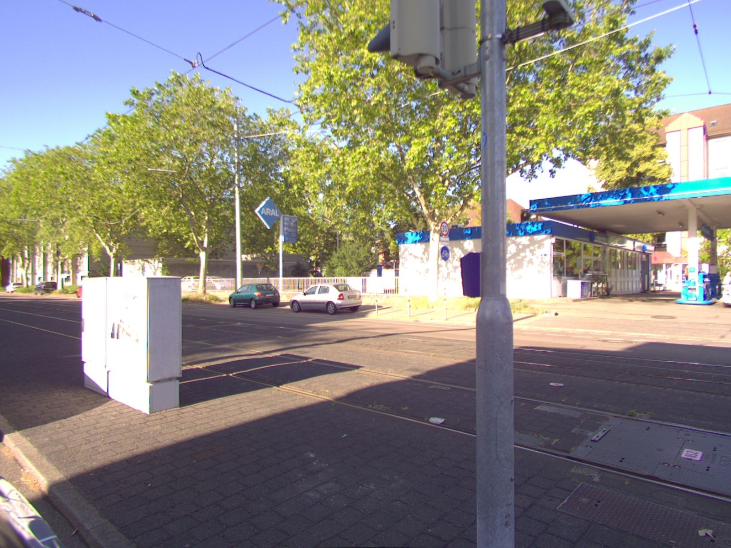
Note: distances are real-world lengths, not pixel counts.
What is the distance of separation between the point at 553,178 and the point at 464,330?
34.4ft

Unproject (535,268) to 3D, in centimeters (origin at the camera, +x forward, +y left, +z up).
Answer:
(2308, -868, 26)

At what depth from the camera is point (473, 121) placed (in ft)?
5.99

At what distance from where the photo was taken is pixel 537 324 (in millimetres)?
15220

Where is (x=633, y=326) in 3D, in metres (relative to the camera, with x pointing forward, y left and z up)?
(14.08, -8.36, -1.58)

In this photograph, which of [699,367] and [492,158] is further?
[699,367]

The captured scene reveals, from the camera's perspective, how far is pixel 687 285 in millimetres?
41473

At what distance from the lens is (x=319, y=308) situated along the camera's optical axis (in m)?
21.9

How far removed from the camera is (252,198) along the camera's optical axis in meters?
31.7

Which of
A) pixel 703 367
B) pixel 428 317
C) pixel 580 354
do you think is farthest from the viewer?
pixel 428 317

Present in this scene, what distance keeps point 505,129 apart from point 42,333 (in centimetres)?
1452

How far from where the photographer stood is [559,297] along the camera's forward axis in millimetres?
23339

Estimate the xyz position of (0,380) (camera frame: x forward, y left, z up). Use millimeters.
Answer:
(6585, 5207, -1474)

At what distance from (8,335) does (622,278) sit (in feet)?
116

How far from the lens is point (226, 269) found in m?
50.6

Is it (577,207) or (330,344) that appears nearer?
(330,344)

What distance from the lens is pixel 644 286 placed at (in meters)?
41.4

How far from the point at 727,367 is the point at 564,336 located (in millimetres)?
5287

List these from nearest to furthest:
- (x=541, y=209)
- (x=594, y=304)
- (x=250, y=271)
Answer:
1. (x=594, y=304)
2. (x=541, y=209)
3. (x=250, y=271)

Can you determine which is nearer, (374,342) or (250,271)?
(374,342)

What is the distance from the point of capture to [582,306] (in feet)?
63.6

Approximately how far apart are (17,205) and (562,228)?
54839 mm

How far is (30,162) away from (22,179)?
4.52m
